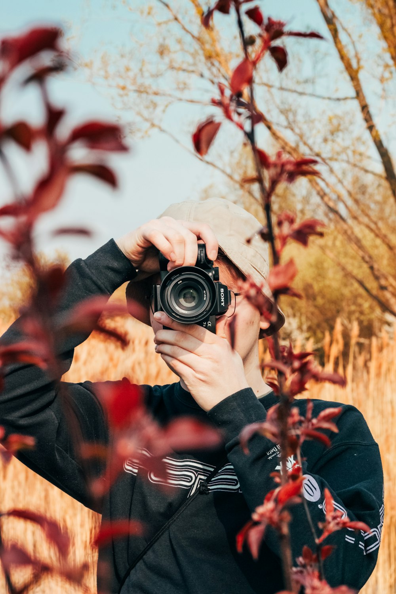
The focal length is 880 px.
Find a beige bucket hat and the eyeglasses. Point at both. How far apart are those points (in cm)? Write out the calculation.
Beige bucket hat: pixel (228, 242), depth ≈ 145.5 cm
Eyeglasses: pixel (231, 304), depth ≈ 136.8 cm
Offset in the image plane ≈ 10.3 cm
Depth offset = 145.5 - 136.8 = 8.7 cm
Distance = √(offset in the image plane² + depth offset²) = √(10.3² + 8.7²) = 13.5 cm
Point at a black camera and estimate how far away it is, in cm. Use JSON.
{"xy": [192, 292], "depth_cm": 125.5}
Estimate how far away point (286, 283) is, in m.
0.82
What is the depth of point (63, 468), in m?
1.40
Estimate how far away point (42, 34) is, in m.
0.71
